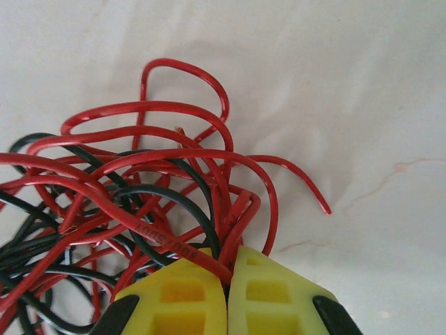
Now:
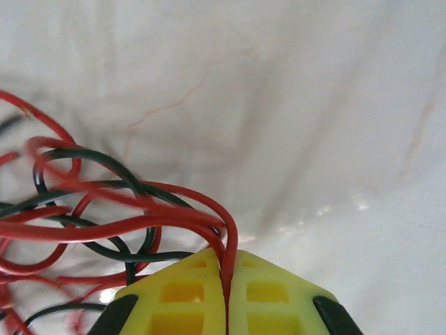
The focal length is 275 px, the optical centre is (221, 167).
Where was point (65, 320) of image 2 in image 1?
hidden
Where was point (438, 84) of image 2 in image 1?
out of view
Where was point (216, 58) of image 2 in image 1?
out of view
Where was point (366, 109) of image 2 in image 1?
out of view
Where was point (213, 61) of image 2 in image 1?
out of view
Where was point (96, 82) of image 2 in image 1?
[388, 119]
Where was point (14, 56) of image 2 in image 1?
[326, 76]
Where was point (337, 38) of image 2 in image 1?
out of view
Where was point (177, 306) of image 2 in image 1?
on the gripper
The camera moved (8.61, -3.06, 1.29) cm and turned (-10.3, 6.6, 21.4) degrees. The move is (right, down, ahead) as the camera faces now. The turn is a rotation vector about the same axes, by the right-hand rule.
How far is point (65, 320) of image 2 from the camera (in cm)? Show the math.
In image 1: hidden, so can't triangulate
Estimated depth ≈ 13.0 cm
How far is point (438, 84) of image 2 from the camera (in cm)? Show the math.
In image 1: out of view, so can't triangulate
Estimated depth ≈ 9.2 cm
